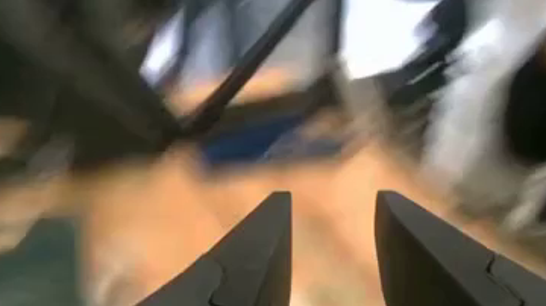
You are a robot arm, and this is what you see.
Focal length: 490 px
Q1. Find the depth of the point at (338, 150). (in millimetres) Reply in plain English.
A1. That's 658 mm.

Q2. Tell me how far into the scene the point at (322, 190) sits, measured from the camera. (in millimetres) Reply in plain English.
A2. Maybe 589 mm.

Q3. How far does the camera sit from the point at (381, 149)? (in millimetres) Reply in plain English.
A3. Roughly 666 mm.

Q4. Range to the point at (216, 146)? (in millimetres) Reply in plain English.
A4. 655 mm.

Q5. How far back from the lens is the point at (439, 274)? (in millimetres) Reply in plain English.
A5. It's roughly 71 mm from the lens.

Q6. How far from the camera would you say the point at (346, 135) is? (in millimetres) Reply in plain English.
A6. About 687 mm from the camera.

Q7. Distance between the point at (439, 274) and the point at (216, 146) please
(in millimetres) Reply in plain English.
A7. roughly 593 mm

